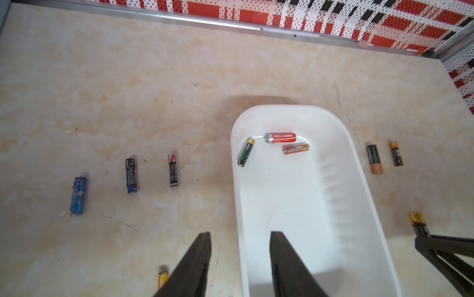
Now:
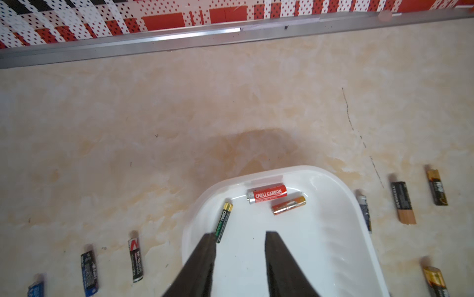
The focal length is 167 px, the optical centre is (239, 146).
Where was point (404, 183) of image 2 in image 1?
[375, 145]
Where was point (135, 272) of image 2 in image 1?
[173, 178]
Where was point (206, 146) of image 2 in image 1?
[234, 100]
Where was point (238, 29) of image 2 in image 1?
[259, 28]
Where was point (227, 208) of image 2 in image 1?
[250, 142]
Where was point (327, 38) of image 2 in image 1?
[325, 47]
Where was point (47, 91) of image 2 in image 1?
[101, 34]
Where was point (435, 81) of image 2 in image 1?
[395, 89]
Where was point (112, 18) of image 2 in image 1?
out of view
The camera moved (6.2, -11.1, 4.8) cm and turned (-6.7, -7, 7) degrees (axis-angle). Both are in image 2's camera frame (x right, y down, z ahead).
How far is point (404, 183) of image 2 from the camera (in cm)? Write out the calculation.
Match in image 1: (375, 145)
Lens distortion: small
With the camera's turn undone = (375, 145) rotated by (6.7, 7, -7) degrees = (413, 104)
Shift in y = 104 - 183 = -79 px
Pixels from centre = 104 - 146 = -42 px
Depth = (focal length × move down - pixels from centre × move ahead) / shift = (167 × (-11.1) - (-42) × 4.8) / (-79) = (-1853.7 - (-201.6)) / (-79) = -1652.1 / (-79) = 20.9 cm
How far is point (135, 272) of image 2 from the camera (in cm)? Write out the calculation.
Match in image 1: (173, 178)
Lens distortion: small, but non-square pixels can throw off triangulation
Depth by eye ≈ 18.7 cm
